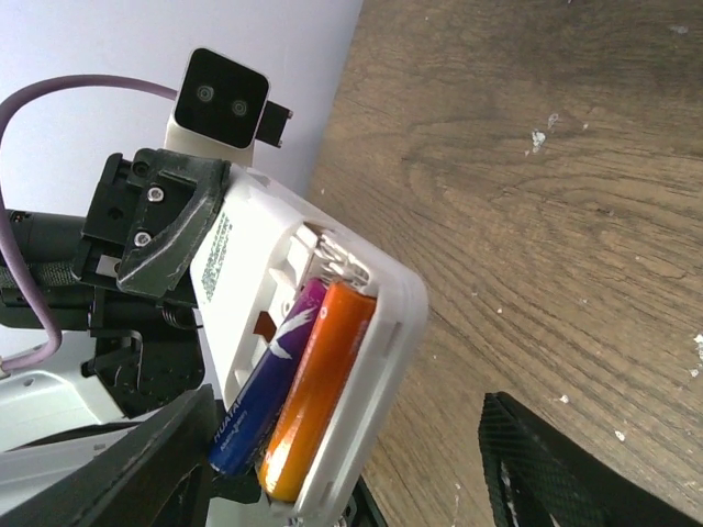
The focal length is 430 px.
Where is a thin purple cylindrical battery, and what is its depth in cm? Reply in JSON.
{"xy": [249, 419], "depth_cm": 8.1}
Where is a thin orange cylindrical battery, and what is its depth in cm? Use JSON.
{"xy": [345, 315], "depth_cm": 7.1}
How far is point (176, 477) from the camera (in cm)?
7.4
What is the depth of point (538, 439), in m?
0.068
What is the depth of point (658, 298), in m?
0.208
